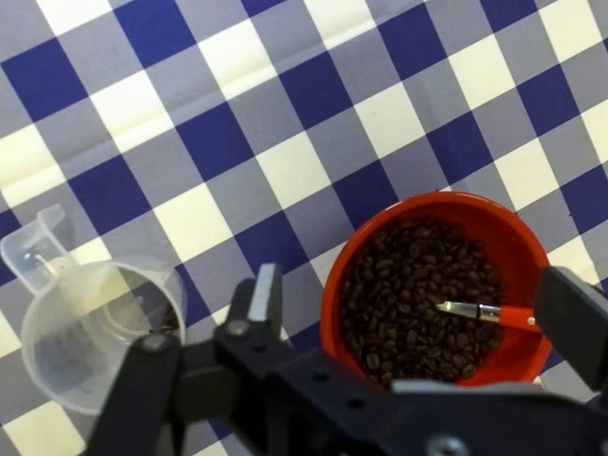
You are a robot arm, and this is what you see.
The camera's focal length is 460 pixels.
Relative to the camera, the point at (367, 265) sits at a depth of 0.33 metres.
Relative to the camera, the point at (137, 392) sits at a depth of 0.10 metres.
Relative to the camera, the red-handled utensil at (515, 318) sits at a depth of 0.33 metres.
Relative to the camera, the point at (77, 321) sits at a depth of 0.32 metres.
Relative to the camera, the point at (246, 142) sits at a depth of 0.34 metres.
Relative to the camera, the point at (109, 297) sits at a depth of 0.33 metres.
